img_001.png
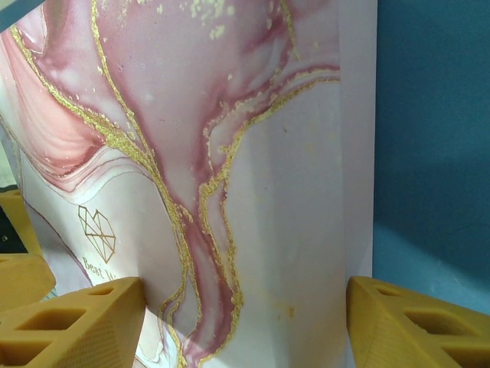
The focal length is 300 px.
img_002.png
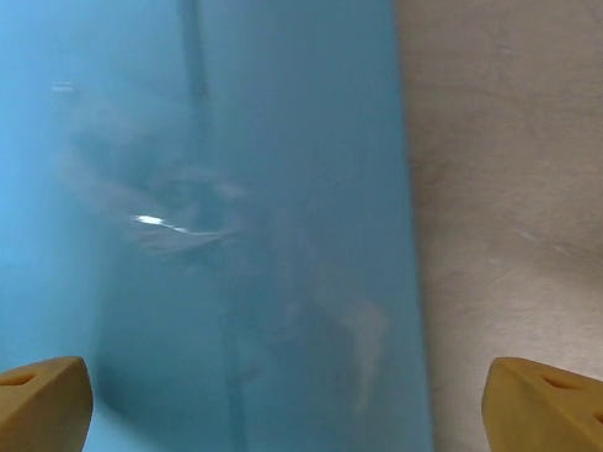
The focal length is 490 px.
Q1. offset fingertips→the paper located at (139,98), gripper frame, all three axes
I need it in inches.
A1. Left: 1.0 inches, up: 2.0 inches, forward: 0.7 inches.

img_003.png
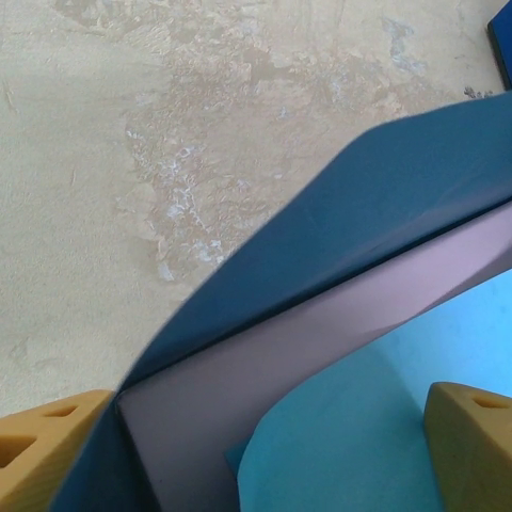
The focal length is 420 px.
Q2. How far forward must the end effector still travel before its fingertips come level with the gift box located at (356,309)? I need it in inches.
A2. Approximately 0.7 inches.

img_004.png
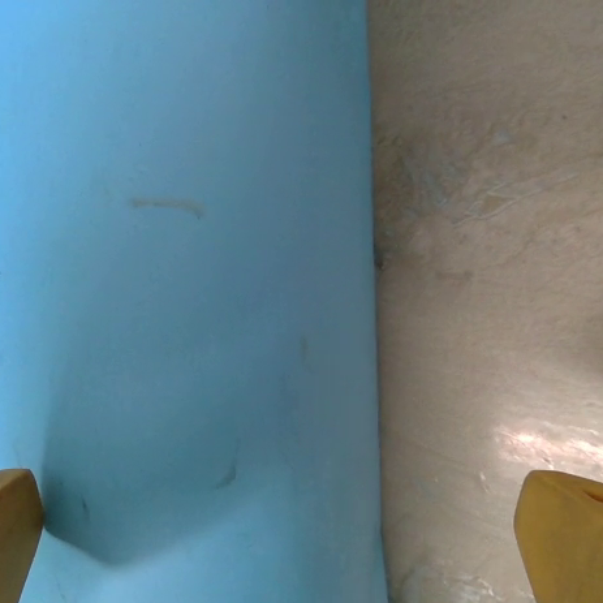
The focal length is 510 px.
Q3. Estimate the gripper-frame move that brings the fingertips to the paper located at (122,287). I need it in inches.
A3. Left: 1.0 inches, up: 1.5 inches, forward: 0.4 inches.

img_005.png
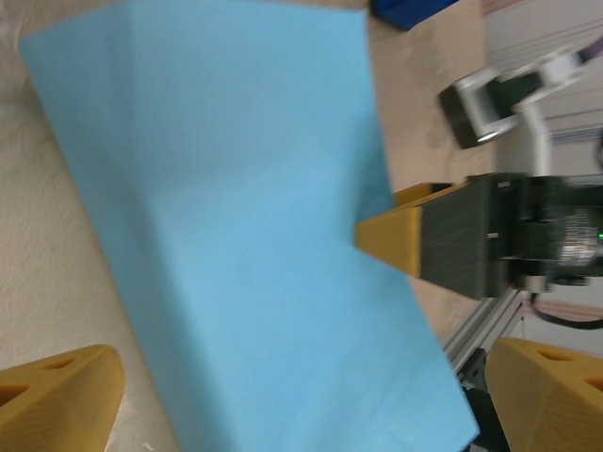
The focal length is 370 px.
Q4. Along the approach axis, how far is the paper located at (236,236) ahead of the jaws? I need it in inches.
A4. Approximately 2.5 inches.

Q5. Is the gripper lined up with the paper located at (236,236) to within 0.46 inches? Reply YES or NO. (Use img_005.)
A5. NO.

